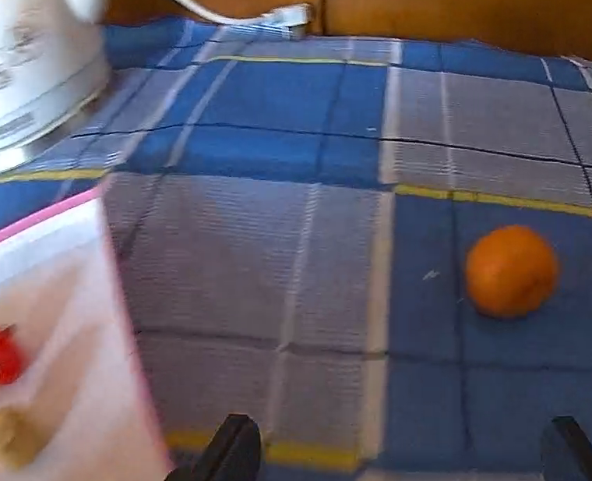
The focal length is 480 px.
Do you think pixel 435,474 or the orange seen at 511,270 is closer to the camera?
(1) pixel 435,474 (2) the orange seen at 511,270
1
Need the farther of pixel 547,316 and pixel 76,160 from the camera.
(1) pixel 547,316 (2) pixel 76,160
2
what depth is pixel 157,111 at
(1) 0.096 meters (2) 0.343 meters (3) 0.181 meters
2
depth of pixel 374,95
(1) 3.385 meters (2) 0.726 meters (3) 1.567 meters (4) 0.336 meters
4
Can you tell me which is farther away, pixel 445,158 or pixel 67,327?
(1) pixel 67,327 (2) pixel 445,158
2
